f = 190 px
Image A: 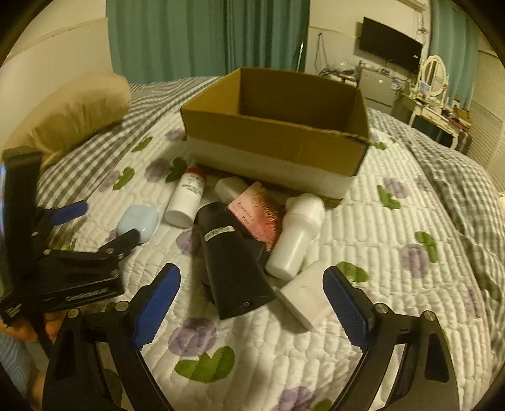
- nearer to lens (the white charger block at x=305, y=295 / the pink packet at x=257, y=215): the white charger block
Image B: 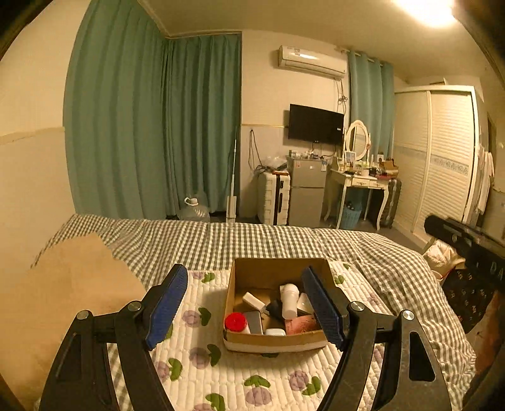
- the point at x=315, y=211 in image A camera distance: 0.20 m
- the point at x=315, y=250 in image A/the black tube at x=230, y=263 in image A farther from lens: the point at x=315, y=250 in image A
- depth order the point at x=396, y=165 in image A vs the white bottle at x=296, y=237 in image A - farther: the point at x=396, y=165 in image A
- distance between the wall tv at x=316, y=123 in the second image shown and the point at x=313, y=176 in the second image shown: 0.69 m
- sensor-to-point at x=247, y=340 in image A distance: 0.14 m
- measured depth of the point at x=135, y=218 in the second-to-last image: 0.20 m
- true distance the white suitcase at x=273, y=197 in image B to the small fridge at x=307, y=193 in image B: 0.39 m
